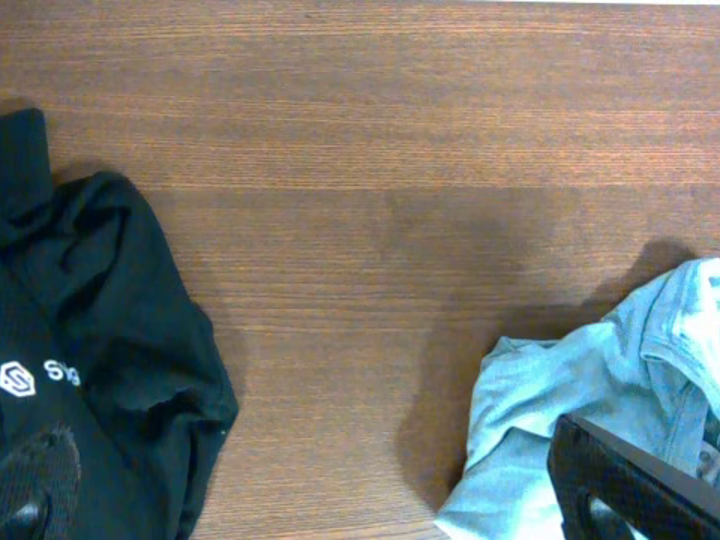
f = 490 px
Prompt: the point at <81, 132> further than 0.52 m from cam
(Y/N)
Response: N

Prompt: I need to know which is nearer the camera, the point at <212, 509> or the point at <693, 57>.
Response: The point at <212, 509>

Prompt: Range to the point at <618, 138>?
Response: 0.395 m

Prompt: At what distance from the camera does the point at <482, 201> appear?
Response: 0.375 m

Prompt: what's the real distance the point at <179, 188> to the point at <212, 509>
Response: 0.227 m

